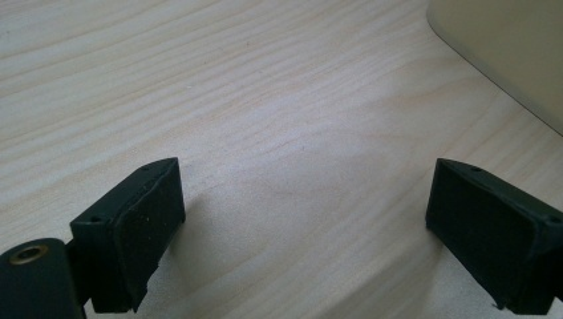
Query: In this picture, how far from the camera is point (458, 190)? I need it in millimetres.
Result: 77
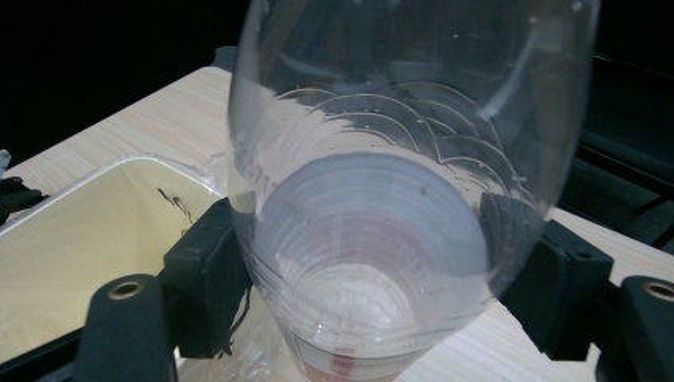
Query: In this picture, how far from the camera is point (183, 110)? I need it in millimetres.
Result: 553
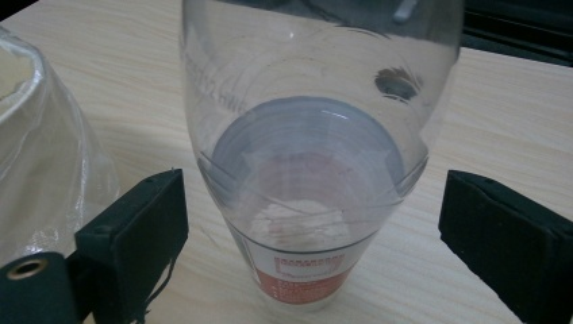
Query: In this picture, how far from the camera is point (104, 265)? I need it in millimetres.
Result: 60
